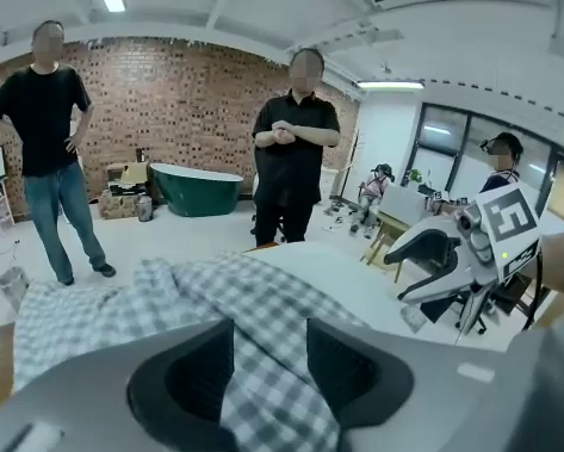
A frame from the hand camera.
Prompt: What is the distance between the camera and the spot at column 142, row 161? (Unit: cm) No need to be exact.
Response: 217 cm or so.

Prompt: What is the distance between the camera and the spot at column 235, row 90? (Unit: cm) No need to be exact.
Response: 264 cm or so.

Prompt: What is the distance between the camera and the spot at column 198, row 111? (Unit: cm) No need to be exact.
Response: 246 cm or so.

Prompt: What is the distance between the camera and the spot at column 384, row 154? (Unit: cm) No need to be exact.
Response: 417 cm or so.

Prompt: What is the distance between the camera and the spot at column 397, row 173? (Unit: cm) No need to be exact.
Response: 401 cm or so.

